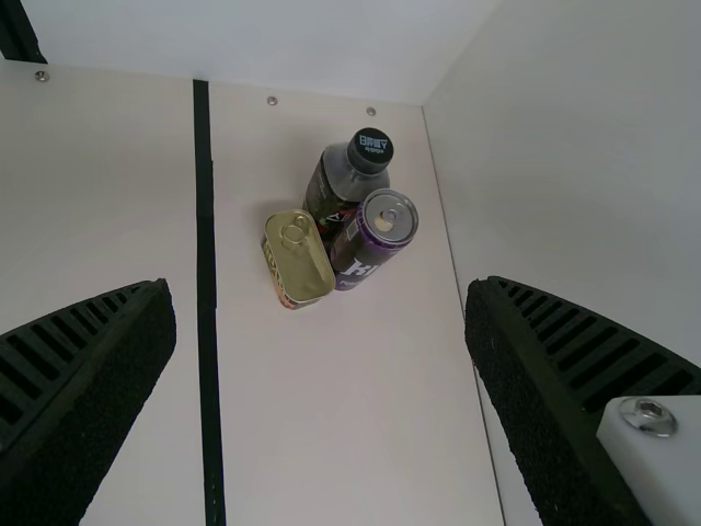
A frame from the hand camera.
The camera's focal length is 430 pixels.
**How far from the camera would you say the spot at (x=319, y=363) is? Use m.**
0.472 m

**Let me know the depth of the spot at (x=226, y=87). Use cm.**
54.8 cm

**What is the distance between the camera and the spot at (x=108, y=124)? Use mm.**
483 mm

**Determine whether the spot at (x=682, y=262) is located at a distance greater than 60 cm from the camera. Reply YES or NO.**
NO

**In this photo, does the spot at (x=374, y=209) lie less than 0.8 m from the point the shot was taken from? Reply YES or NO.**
YES

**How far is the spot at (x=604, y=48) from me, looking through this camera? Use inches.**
14.3 in

